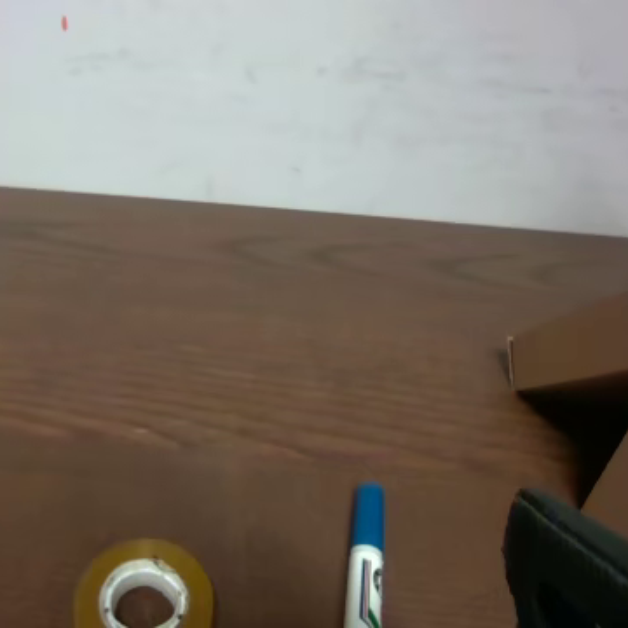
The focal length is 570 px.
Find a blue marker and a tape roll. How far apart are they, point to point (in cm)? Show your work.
Blue marker: pixel (365, 555), depth ~ 25.0 cm
Tape roll: pixel (136, 564), depth ~ 23.8 cm
Gap in the image plane ~ 9.9 cm
Depth gap = 25.0 - 23.8 = 1.2 cm
Distance = sqrt(gap in the image plane**2 + depth gap**2) = sqrt(9.9**2 + 1.2**2) = 10.0 cm
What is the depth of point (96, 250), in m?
0.51
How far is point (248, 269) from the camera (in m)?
0.49
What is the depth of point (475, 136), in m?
0.54
